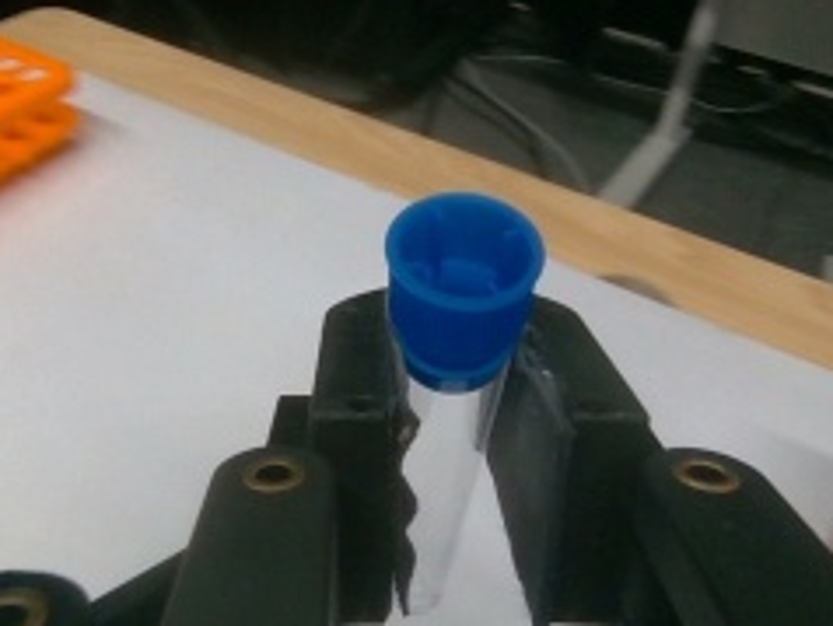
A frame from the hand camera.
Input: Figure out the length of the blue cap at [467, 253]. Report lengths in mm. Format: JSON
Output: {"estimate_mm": 21}
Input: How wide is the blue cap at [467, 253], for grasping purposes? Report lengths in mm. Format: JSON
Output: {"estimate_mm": 14}
